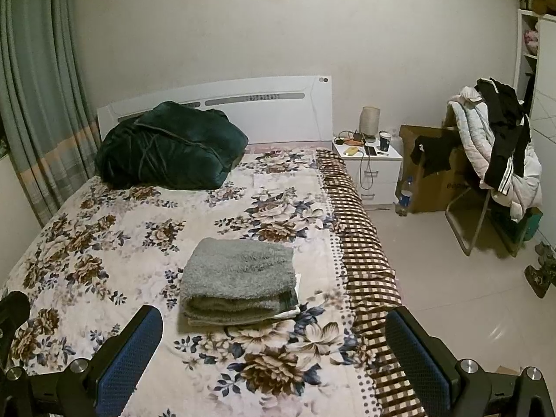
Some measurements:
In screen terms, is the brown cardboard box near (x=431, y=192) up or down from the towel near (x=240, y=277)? up
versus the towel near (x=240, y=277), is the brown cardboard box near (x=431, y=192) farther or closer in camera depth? farther
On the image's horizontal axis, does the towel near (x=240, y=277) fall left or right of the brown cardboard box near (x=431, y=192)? left
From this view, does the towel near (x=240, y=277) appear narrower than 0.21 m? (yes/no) no
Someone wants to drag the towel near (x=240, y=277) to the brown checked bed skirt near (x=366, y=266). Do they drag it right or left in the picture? right
